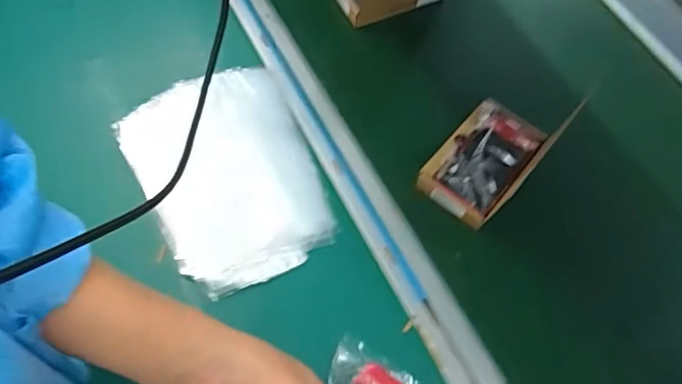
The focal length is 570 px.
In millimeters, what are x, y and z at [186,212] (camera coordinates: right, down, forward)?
(-153, 21, 568)

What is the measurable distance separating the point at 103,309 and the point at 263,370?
106 mm

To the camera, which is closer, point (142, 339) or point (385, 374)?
point (142, 339)

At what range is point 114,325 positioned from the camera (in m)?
0.346

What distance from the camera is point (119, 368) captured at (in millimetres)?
349

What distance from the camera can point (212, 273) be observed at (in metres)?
0.540

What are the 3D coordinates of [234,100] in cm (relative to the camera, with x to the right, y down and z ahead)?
(-11.7, -10.2, 63.4)

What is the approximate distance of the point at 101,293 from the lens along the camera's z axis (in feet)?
1.140

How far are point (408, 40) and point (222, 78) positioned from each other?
0.758ft

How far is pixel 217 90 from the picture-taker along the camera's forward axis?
2.093 ft

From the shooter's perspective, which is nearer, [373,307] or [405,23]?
[373,307]

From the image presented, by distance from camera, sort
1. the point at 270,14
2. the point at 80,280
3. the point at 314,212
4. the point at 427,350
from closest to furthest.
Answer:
1. the point at 80,280
2. the point at 427,350
3. the point at 314,212
4. the point at 270,14

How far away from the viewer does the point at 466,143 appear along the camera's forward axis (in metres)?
0.601

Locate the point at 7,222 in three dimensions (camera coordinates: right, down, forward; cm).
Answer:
(-18.1, 1.7, 31.1)

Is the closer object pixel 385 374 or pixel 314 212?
pixel 385 374

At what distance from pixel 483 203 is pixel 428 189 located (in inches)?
2.24

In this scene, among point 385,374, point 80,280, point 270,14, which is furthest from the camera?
point 270,14

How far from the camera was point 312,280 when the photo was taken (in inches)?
21.31

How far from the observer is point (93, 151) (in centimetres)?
61.0

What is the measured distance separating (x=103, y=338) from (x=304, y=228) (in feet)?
0.829

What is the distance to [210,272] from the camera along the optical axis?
54.0 centimetres

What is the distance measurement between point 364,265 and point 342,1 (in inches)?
13.56

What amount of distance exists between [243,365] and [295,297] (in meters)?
0.168
